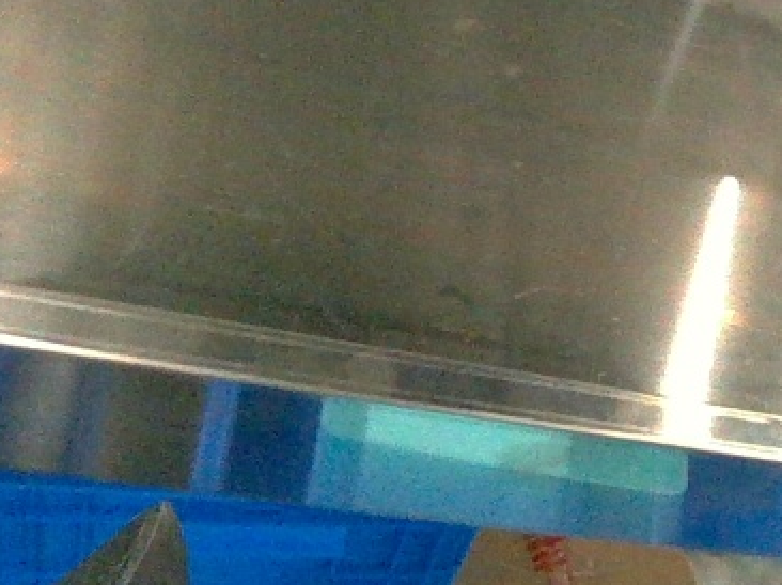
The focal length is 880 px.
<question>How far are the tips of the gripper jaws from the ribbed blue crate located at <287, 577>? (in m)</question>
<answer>0.448</answer>
